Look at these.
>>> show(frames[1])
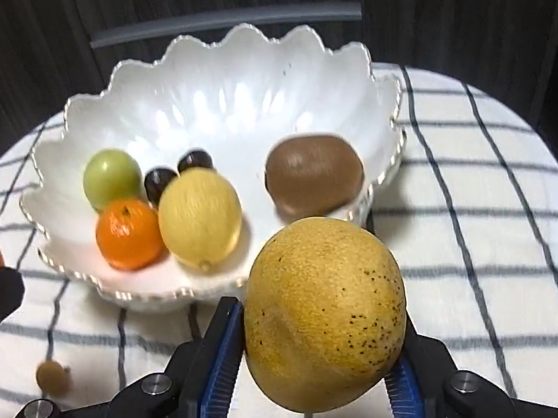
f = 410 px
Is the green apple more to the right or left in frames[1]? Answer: left
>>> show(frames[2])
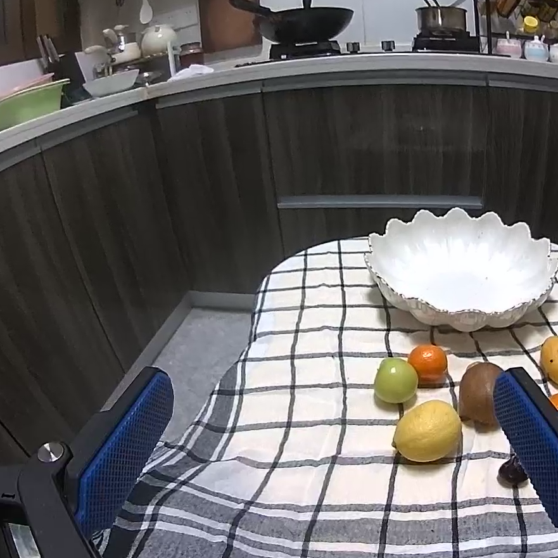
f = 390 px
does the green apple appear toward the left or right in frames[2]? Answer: right
